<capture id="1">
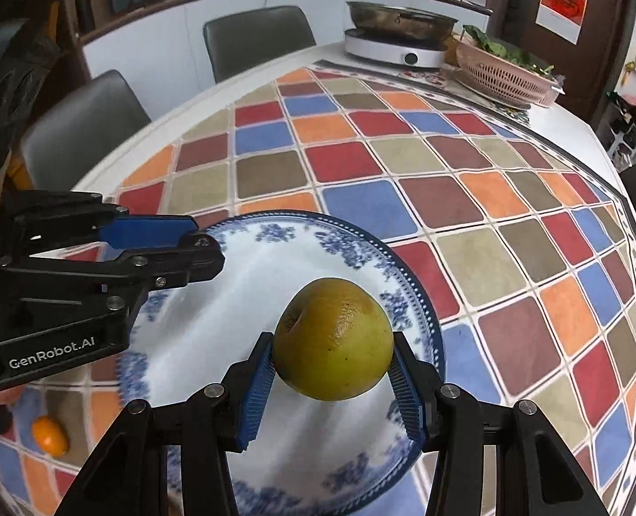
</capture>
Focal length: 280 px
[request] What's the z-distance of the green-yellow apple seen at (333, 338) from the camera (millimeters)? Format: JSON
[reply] {"estimate_mm": 91}
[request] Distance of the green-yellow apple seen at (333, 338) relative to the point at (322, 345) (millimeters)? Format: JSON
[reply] {"estimate_mm": 5}
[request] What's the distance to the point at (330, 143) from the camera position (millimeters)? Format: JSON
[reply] {"estimate_mm": 295}
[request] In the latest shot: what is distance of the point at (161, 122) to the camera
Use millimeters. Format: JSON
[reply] {"estimate_mm": 369}
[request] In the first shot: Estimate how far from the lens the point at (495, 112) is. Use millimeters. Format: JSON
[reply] {"estimate_mm": 385}
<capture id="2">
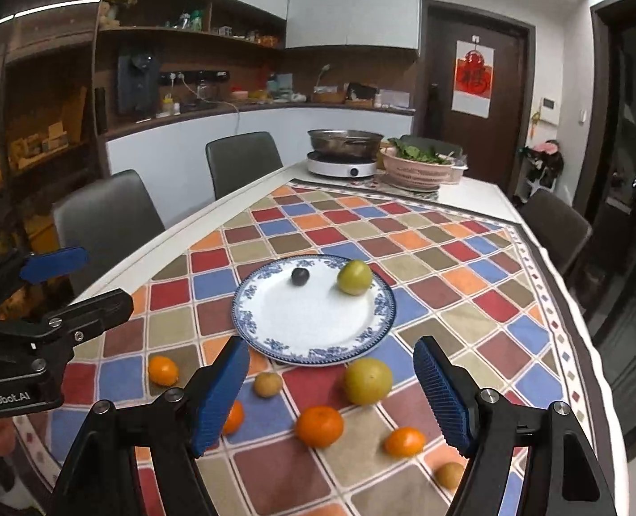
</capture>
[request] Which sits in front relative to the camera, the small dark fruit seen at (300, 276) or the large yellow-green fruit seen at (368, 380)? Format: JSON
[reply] {"estimate": "large yellow-green fruit"}
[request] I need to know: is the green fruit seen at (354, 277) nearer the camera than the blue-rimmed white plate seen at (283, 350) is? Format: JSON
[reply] {"estimate": false}
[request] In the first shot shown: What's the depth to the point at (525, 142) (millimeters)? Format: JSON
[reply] {"estimate_mm": 327}
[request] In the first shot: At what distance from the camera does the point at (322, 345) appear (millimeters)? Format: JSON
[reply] {"estimate_mm": 91}
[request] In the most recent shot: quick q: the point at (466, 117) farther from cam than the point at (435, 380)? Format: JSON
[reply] {"estimate": true}
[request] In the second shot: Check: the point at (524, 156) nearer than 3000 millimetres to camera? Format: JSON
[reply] {"estimate": true}
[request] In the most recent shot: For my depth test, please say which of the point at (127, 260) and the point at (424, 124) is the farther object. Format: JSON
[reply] {"estimate": "point at (424, 124)"}
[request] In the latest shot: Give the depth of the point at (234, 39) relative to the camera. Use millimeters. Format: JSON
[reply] {"estimate_mm": 1327}
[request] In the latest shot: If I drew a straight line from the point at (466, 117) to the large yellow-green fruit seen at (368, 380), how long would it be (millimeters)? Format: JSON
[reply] {"estimate_mm": 2440}
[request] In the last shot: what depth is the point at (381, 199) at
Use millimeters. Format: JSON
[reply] {"estimate_mm": 737}
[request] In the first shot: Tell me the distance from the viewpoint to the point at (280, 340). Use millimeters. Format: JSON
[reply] {"estimate_mm": 103}
